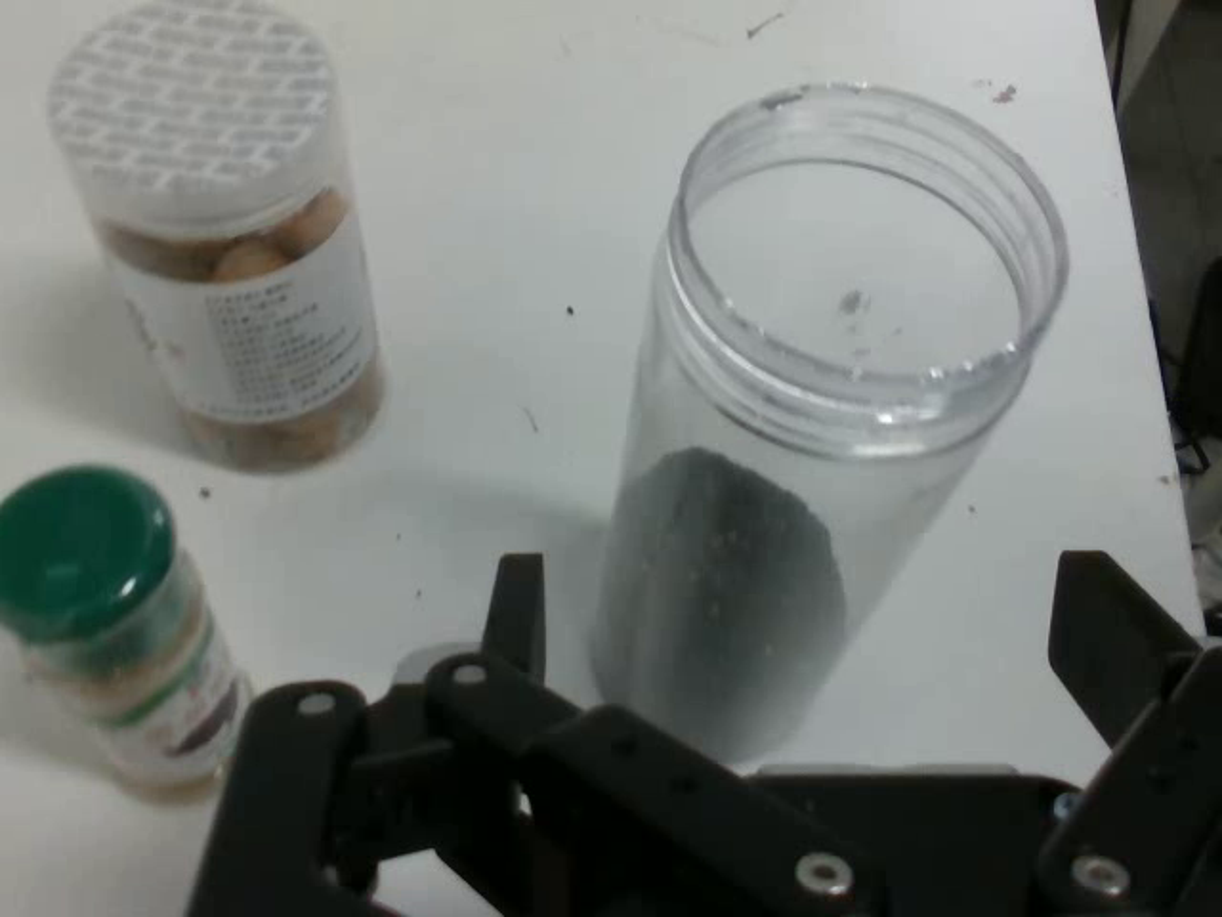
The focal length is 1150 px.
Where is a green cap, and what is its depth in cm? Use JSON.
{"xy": [86, 530], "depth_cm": 22.5}
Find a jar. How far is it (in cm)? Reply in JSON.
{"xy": [860, 276], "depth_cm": 18.2}
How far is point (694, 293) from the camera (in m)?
0.171
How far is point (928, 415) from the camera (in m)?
0.173
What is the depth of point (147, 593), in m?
0.225
